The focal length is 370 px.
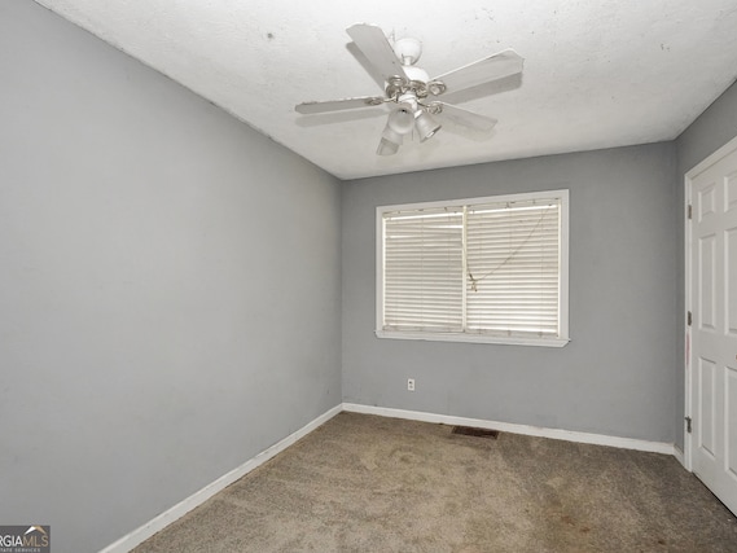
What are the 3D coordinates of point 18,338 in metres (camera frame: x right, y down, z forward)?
(-1.42, 0.25, 1.57)

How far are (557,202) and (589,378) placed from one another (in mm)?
1580

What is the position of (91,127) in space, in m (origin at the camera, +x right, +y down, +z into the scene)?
(-1.32, -0.71, 1.83)

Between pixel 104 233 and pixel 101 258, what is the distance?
122 mm

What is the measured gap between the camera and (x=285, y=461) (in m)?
2.92

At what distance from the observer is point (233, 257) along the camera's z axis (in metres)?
2.67

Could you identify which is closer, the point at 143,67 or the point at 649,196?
the point at 143,67

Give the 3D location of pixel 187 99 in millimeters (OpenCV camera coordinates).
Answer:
(-1106, -1087, 2330)

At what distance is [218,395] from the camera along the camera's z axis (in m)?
2.53

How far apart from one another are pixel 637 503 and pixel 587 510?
0.37 m

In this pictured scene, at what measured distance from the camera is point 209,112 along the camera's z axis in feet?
8.15

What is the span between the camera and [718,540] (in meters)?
1.94

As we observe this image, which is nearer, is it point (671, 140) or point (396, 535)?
point (396, 535)

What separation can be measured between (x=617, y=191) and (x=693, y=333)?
4.16 ft

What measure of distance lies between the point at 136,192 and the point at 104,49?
2.25 feet

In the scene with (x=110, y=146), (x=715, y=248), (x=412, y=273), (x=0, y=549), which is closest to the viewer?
(x=0, y=549)

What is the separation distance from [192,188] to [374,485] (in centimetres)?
230

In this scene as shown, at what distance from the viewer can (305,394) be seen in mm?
3452

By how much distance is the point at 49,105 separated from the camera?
168 cm

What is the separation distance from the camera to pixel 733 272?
215 cm

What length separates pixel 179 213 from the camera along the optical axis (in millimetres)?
2276

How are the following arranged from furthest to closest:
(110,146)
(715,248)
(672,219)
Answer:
(672,219), (715,248), (110,146)
